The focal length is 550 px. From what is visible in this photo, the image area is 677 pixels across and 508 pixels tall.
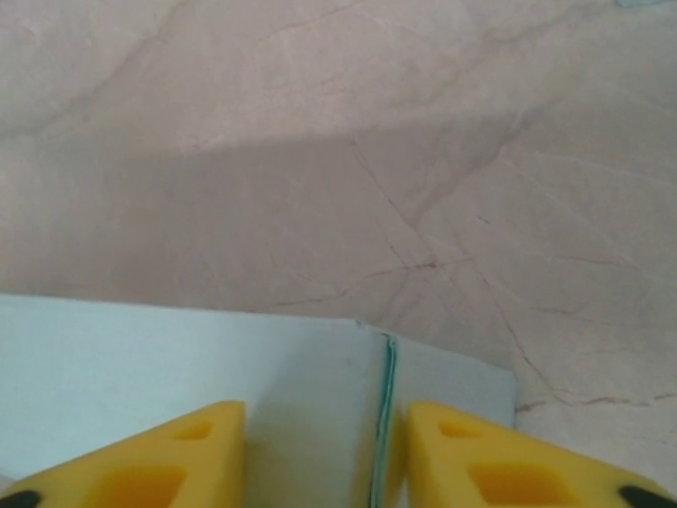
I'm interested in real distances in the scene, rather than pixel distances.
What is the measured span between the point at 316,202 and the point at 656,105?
0.120m

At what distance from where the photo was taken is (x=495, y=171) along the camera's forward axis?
18.6 cm

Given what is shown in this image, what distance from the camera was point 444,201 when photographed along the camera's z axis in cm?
19.4

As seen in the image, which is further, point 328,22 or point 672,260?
point 328,22

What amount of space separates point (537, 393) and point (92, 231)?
0.226 m

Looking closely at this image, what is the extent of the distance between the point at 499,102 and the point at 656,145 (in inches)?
1.97

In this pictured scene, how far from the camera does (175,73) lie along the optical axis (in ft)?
0.872

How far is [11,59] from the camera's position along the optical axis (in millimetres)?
340

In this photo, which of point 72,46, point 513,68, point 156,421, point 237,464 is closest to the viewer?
point 237,464

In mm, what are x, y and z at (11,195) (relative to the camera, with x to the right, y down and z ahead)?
(-199, -35, 321)

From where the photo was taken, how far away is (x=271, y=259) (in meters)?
0.226

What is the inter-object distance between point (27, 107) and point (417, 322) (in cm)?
28.1

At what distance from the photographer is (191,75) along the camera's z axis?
260 millimetres

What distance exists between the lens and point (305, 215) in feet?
0.723

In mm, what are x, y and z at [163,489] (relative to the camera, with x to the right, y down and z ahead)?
(-23, 31, 73)

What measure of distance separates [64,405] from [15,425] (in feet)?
0.062

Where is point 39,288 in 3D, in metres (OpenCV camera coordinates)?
(-0.166, 0.019, 0.297)

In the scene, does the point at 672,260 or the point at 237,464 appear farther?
the point at 672,260

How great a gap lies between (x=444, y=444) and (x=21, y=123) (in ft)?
1.129

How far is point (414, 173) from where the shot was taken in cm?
20.0

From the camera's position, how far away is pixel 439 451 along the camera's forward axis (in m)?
0.073

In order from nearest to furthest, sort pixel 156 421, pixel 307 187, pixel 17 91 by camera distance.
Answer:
pixel 156 421 → pixel 307 187 → pixel 17 91

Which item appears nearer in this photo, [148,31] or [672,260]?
[672,260]
